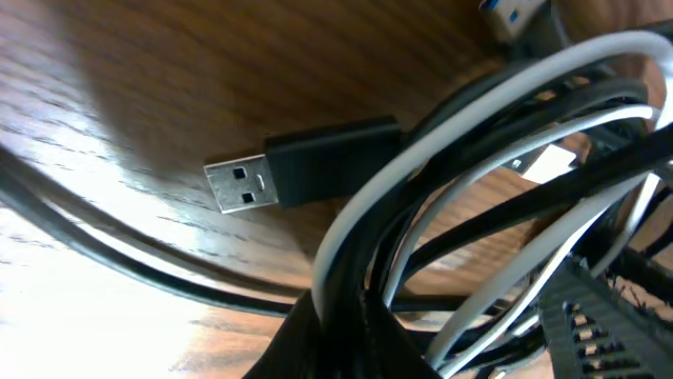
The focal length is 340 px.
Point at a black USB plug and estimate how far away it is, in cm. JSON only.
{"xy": [284, 180], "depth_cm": 8.1}
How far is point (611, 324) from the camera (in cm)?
10.8
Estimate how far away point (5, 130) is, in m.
0.064
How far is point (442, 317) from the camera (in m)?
0.144
